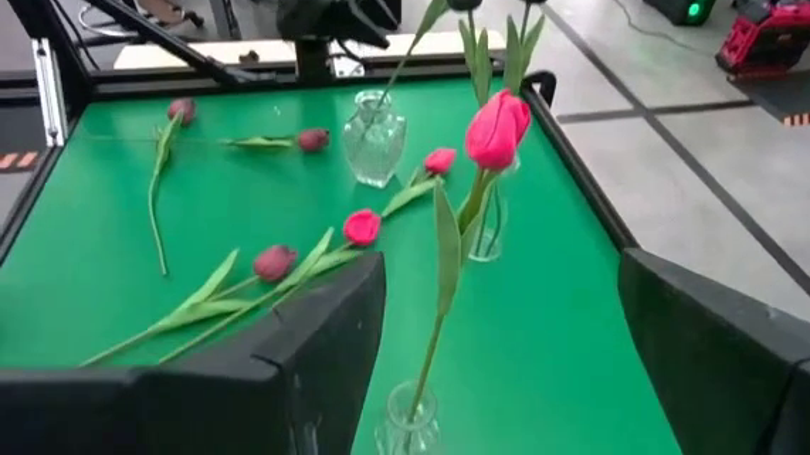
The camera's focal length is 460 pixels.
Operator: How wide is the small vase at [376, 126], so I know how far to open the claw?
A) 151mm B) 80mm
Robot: B
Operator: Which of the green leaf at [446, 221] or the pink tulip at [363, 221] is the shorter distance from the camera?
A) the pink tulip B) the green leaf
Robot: B
